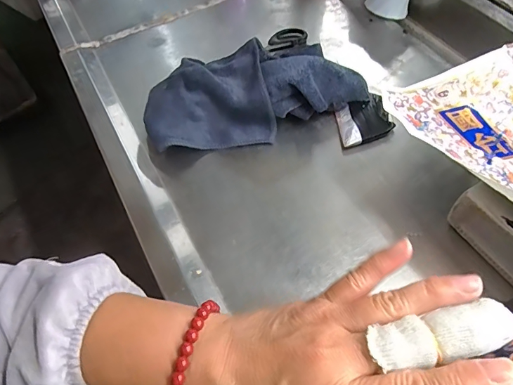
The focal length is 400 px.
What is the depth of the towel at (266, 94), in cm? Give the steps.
Opposite edges: (146, 133), (358, 73)
Actual size ≈ 25.0 cm
Apparent size = sqrt((358 - 146)^2 + (133 - 73)^2) = 220 px
Distance from the camera = focal length * actual size / apparent size = 400 * 25.0 / 220 = 45.5 cm
